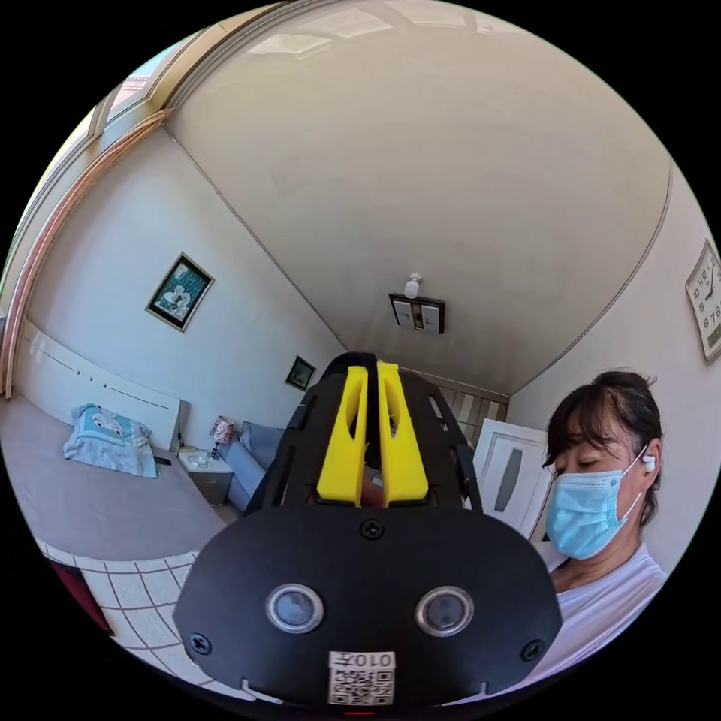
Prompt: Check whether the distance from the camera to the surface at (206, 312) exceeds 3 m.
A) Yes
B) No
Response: B

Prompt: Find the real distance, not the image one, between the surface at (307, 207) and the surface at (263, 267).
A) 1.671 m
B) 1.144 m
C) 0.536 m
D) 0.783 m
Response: B

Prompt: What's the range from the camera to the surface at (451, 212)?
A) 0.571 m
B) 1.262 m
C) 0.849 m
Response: B

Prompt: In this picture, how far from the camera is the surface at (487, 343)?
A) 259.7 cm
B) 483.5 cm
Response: A

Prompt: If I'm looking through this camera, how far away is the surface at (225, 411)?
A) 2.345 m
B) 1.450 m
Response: A

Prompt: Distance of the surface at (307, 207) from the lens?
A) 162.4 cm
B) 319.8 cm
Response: A

